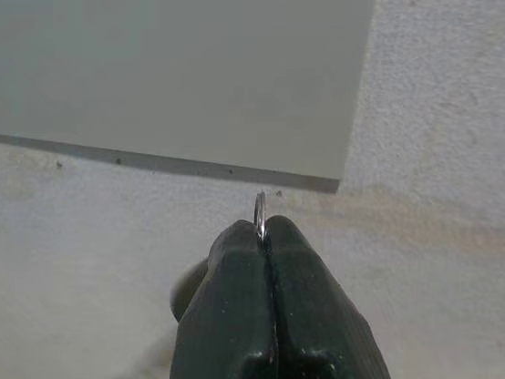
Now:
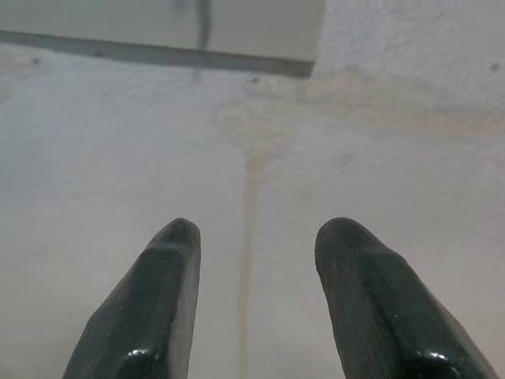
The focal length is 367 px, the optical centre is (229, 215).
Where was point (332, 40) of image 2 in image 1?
[359, 160]
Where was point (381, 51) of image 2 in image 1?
[412, 172]
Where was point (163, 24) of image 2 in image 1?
[185, 138]
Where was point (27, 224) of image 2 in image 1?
[43, 314]
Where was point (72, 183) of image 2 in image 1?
[90, 278]
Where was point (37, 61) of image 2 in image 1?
[61, 166]
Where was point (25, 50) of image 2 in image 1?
[49, 155]
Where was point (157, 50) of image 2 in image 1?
[178, 161]
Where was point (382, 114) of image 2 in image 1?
[414, 231]
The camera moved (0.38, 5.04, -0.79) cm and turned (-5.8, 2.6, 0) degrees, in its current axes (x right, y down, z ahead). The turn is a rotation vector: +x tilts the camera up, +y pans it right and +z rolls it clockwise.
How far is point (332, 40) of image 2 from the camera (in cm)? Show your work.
In image 1: (359, 160)
Lens distortion: small
Without the rotation = (359, 160) rotated by (5.8, -2.6, 0) degrees = (343, 122)
Disparity in y = 122 - 40 = 82 px
Pixels from centre = 122 - 215 = -93 px
Depth = (focal length · move down - pixels from centre · move ahead) / disparity = (367 · 5.04 - (-93) · (-0.79)) / 82 = (1849.68 - 73.47) / 82 = 1776.21 / 82 = 21.7 cm
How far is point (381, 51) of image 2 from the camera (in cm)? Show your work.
In image 1: (412, 172)
Lens distortion: small
Without the rotation = (412, 172) rotated by (5.8, -2.6, 0) degrees = (395, 135)
Disparity in y = 135 - 51 = 84 px
Pixels from centre = 135 - 215 = -80 px
Depth = (focal length · move down - pixels from centre · move ahead) / disparity = (367 · 5.04 - (-80) · (-0.79)) / 84 = (1849.68 - 63.2) / 84 = 1786.48 / 84 = 21.3 cm
